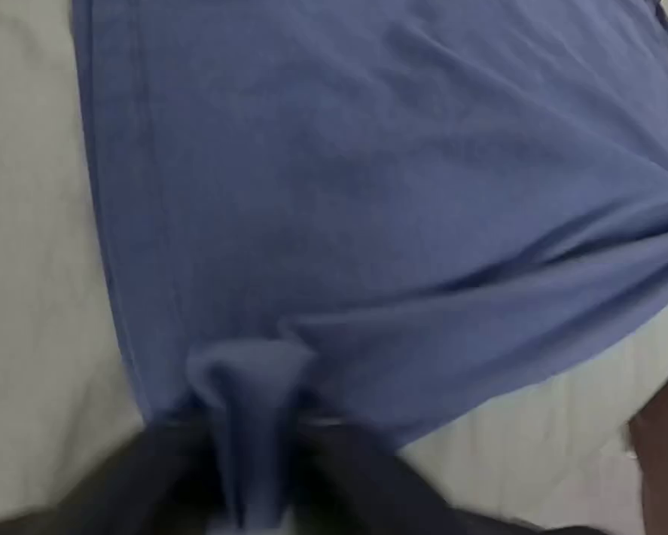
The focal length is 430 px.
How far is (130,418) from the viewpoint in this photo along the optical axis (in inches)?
4.28

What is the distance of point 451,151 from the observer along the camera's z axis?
0.564 ft

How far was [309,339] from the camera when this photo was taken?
134 millimetres

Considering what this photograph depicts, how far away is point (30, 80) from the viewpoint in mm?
112

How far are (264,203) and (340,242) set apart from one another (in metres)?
0.03

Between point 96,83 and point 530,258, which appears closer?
point 96,83

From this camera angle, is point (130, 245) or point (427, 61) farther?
point (427, 61)

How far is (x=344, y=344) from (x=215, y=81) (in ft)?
0.34

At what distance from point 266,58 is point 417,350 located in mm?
122

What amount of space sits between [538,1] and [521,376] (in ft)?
0.81

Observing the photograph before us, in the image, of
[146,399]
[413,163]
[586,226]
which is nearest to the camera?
[146,399]

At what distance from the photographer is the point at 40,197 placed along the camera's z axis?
10.9 centimetres

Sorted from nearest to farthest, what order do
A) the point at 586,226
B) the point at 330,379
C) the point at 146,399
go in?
the point at 146,399
the point at 330,379
the point at 586,226

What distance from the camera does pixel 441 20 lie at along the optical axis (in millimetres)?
195

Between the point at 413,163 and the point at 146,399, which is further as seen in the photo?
the point at 413,163

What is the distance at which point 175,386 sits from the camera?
0.383 feet

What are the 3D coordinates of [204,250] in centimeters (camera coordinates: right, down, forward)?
(-4.0, -0.5, 12.9)

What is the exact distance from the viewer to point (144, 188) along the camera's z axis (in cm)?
12.4

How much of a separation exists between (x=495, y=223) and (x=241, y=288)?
10.8 centimetres

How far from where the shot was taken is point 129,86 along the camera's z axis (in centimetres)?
12.7

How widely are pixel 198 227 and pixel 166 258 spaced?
0.01m

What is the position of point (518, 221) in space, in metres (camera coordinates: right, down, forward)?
(0.082, -0.018, 0.179)

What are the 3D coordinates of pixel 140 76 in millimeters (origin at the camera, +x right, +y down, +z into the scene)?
(-67, -67, 130)
